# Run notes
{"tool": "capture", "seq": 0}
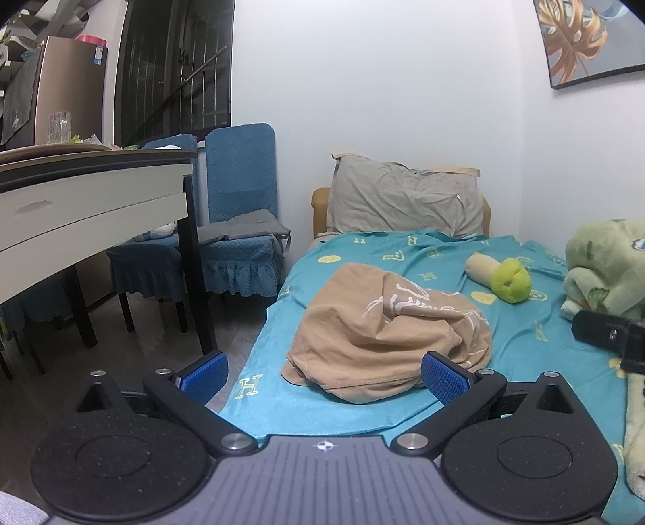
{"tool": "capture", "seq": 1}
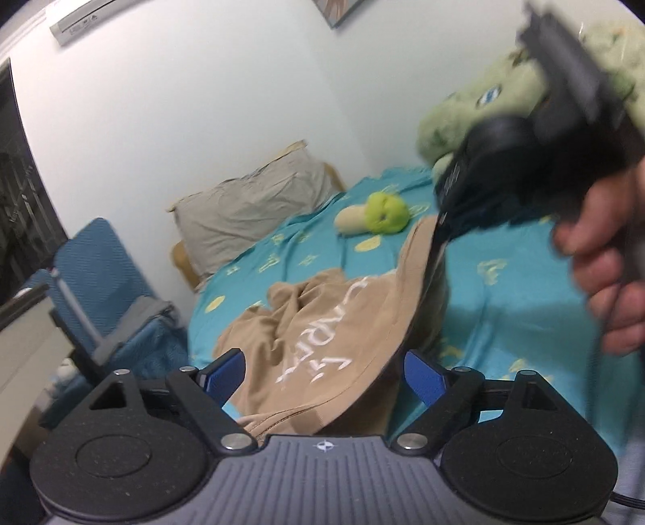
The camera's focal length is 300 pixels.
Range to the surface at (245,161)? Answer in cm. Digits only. 129
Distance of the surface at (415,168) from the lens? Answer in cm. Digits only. 117
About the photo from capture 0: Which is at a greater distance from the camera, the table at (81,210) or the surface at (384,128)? surface at (384,128)
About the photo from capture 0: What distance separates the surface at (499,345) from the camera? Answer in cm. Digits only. 46
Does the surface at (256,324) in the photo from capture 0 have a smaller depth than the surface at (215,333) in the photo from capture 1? No
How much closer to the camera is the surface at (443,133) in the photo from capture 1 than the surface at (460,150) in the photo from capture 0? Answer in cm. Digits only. 72
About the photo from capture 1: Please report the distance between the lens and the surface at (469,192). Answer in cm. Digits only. 16
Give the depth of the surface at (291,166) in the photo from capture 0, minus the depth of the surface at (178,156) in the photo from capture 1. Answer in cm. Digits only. 22
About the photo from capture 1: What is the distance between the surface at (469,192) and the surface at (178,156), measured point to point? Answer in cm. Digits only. 136
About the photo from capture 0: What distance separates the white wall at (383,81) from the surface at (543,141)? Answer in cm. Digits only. 83
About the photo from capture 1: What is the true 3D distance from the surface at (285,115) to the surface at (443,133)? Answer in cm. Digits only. 103
